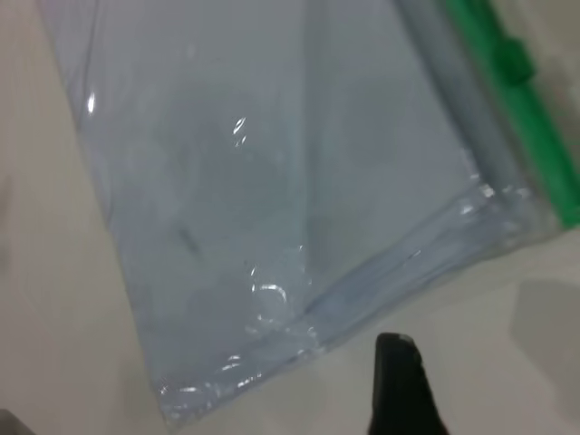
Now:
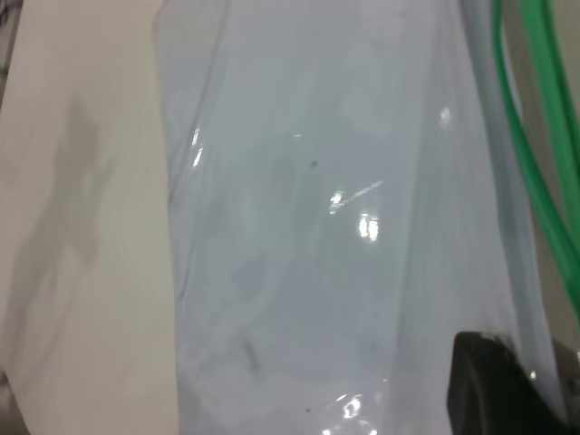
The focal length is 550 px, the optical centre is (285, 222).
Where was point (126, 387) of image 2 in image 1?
[71, 324]
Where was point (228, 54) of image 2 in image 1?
out of view
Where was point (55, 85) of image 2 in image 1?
out of view
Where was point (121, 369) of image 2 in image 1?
[62, 311]
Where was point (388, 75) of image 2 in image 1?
out of view
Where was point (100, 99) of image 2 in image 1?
out of view
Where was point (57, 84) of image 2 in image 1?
out of view
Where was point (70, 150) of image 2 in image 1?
out of view
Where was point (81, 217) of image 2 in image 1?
out of view
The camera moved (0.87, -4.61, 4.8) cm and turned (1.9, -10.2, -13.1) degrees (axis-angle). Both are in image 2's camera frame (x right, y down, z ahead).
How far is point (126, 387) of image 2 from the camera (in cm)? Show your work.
Same point in image 1: (71, 324)
Lens distortion: small
Corrected for the turn = (71, 324) rotated by (-1.9, 10.2, 13.1) degrees = (158, 299)
Disparity in y = 299 - 387 = -88 px
Pixels from centre = 299 - 222 = 77 px
Depth = (focal length * move down - pixels from centre * move ahead) / disparity = (550 * (-4.61) - 77 * 4.8) / (-88) = (-2535.5 - 369.6) / (-88) = -2905.1 / (-88) = 33.0 cm
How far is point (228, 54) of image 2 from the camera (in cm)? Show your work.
Same point in image 1: out of view, so can't triangulate
Estimated depth ~ 28.9 cm
